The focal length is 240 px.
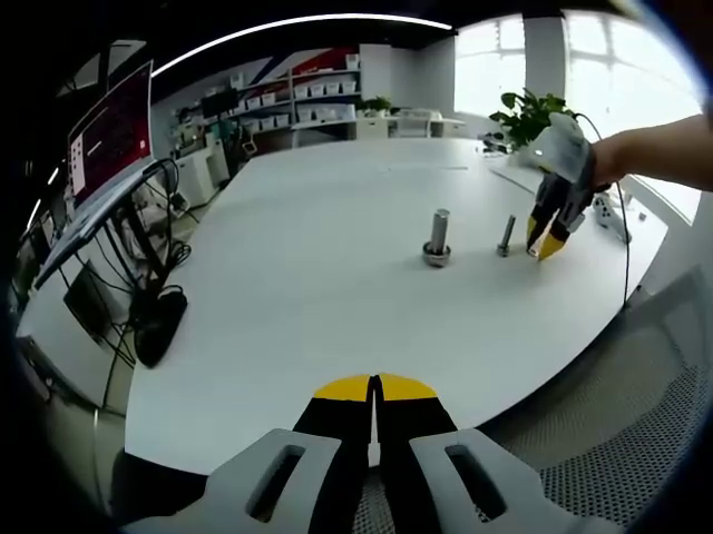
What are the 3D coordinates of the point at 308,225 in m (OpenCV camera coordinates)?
(-0.102, -0.076, 0.377)

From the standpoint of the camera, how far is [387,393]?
8.9 cm

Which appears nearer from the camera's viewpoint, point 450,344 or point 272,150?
point 450,344

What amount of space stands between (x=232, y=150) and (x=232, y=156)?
0.118 meters

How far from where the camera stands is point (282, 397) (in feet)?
0.540

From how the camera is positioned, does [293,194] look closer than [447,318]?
No

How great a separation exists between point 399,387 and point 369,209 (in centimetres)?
35.5

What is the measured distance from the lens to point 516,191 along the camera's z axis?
0.501 meters

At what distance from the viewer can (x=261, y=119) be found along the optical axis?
3770 millimetres

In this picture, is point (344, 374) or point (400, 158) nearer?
point (344, 374)

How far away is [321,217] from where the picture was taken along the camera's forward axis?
1.298 feet

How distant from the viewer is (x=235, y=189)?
58.6 centimetres

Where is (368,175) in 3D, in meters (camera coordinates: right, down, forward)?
(-0.003, -0.245, 0.568)

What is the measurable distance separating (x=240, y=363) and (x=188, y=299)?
0.486 ft

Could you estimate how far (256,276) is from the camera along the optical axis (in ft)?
0.929

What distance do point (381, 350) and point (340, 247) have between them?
16.8cm

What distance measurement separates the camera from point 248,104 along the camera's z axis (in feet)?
11.722

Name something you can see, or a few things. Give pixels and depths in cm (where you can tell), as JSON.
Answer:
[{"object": "table", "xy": [312, 289], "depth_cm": 26.1}, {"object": "monitor", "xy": [109, 139]}, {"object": "big stud", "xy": [439, 237], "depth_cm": 26.6}, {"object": "small stud", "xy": [507, 236], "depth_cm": 28.8}, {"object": "plant", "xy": [528, 114], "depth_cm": 64.1}]
